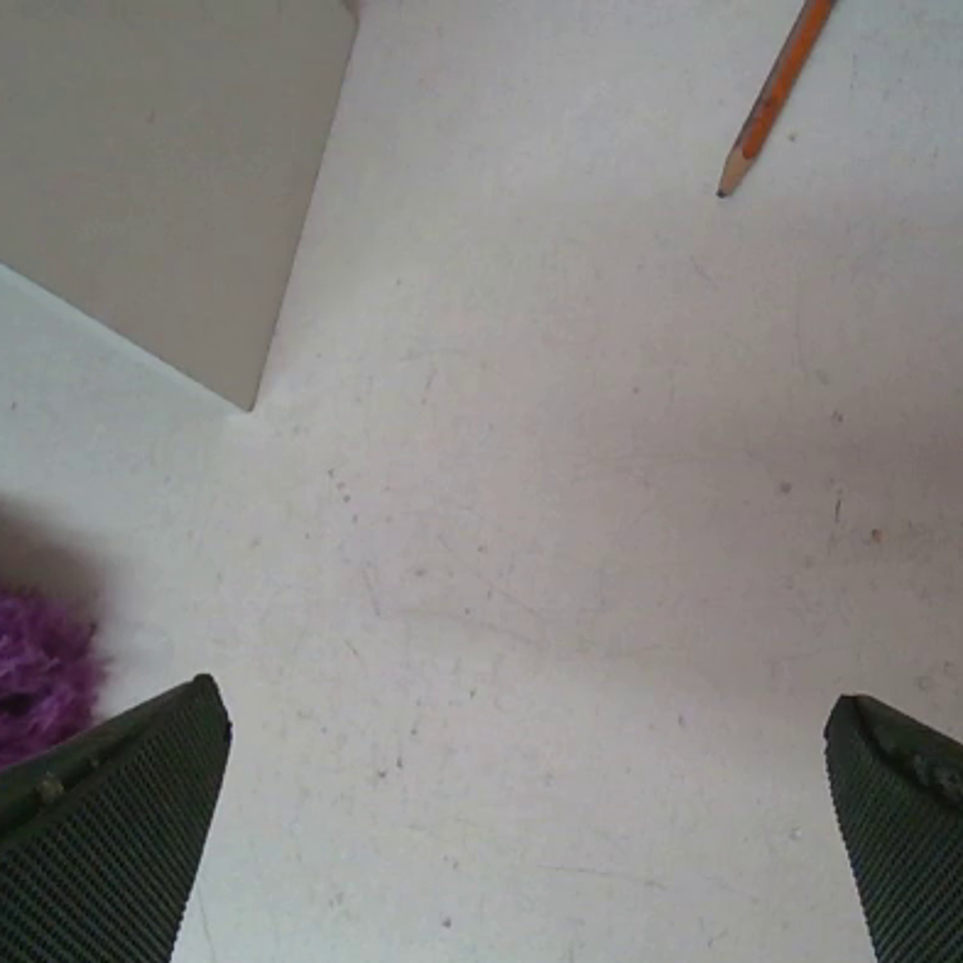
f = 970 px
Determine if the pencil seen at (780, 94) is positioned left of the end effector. No
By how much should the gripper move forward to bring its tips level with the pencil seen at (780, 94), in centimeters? 19.7 cm
